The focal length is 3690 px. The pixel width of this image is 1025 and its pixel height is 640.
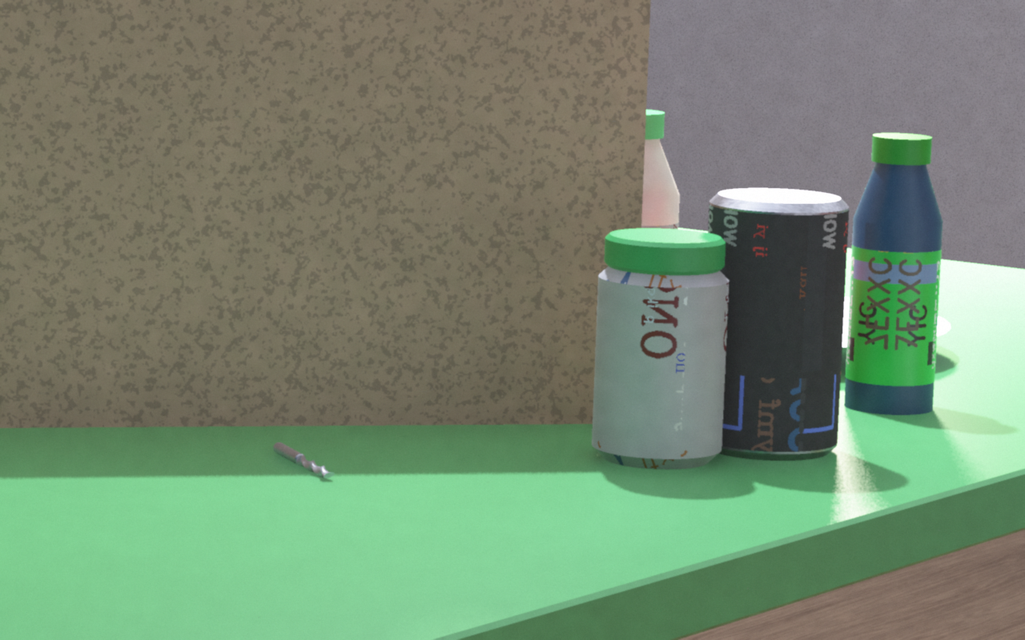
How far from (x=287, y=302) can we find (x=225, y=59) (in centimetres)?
12.1

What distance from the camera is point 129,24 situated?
5.675 feet

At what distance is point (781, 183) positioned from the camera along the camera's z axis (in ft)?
21.622

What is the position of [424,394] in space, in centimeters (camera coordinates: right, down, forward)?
(-4.3, 3.6, 179.0)

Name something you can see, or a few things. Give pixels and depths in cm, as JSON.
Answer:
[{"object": "jar", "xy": [661, 349], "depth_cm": 168.6}, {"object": "can", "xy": [782, 320], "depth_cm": 171.8}]

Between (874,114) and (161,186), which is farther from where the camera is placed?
(874,114)

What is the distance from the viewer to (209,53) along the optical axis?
174.1 cm

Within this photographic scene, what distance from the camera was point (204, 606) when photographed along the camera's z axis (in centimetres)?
139.7

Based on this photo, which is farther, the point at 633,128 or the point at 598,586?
the point at 633,128

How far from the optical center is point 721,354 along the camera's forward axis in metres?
1.704

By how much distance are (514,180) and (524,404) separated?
0.363ft

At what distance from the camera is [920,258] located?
185.8 centimetres

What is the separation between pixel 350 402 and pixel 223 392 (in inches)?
2.44

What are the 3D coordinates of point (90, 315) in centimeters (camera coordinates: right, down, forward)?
(-20.0, -0.2, 174.7)

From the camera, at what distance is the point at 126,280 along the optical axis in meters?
1.748

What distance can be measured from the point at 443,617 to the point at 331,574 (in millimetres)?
82

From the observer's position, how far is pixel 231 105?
1747mm

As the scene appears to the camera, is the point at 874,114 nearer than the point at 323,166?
No
